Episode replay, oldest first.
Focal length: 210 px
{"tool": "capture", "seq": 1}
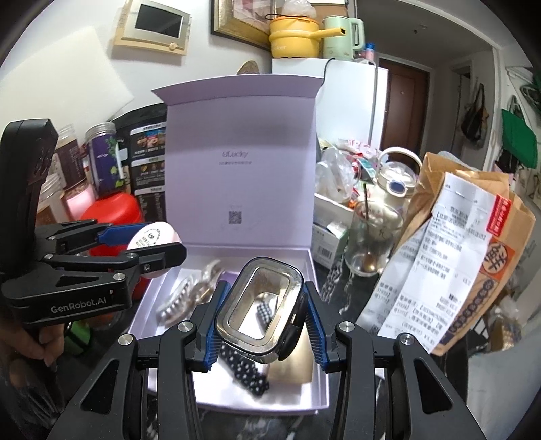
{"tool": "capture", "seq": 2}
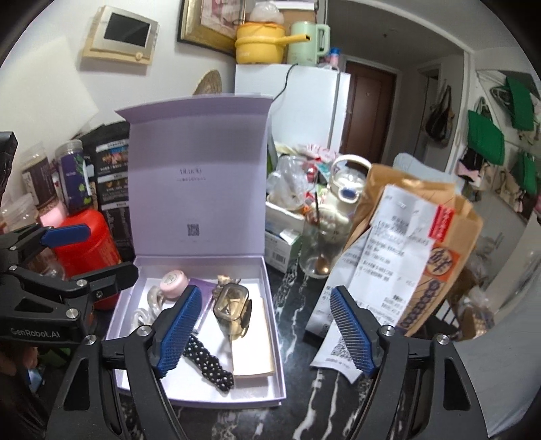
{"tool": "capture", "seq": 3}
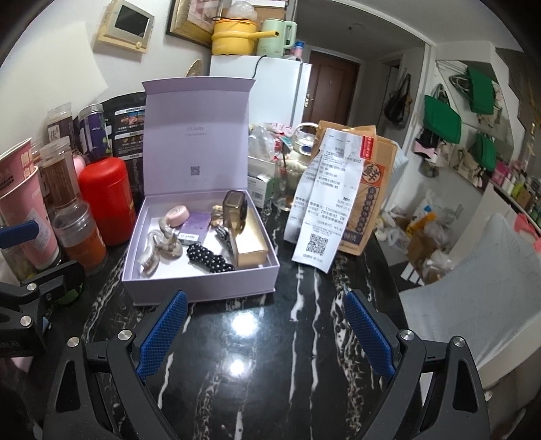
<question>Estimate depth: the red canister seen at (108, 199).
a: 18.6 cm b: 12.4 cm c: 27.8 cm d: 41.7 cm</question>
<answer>c: 27.8 cm</answer>
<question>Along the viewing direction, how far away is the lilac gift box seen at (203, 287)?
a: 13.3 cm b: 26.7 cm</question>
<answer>b: 26.7 cm</answer>
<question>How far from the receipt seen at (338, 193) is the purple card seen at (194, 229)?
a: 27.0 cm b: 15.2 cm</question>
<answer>a: 27.0 cm</answer>
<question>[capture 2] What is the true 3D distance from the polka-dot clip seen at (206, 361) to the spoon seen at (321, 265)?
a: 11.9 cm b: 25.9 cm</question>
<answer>b: 25.9 cm</answer>
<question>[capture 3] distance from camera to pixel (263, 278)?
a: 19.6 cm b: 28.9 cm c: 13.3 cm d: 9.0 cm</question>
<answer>b: 28.9 cm</answer>
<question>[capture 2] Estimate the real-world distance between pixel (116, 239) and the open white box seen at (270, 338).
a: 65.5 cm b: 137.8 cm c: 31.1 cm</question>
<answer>c: 31.1 cm</answer>
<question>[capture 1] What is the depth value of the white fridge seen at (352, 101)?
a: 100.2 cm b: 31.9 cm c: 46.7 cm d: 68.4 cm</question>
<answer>d: 68.4 cm</answer>
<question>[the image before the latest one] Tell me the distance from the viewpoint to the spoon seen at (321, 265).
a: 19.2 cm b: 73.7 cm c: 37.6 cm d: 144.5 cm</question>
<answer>c: 37.6 cm</answer>
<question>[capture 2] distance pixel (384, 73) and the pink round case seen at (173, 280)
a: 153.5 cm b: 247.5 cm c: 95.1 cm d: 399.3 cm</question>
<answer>d: 399.3 cm</answer>
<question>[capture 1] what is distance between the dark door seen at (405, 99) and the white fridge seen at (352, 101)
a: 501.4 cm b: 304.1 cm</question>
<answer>b: 304.1 cm</answer>
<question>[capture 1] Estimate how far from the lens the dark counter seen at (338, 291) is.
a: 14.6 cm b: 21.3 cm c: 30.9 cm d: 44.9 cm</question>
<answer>c: 30.9 cm</answer>
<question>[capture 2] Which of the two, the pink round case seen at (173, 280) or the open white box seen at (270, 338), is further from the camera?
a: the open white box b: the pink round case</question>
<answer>b: the pink round case</answer>
